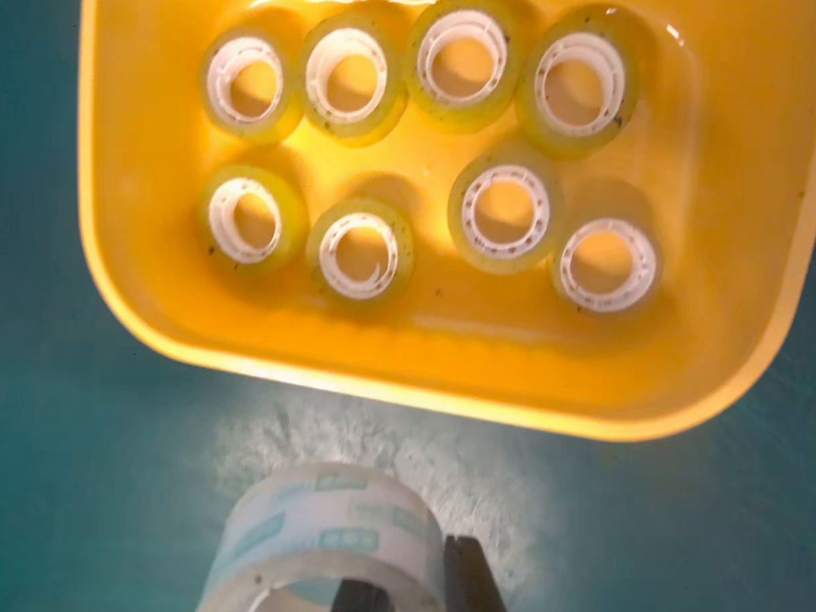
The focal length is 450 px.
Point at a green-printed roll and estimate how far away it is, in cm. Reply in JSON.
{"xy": [250, 45], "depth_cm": 19.4}
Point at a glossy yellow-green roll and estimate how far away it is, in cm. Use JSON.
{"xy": [587, 40], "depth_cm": 17.3}
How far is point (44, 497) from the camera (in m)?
0.274
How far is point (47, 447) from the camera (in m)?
0.269
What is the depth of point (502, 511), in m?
0.227
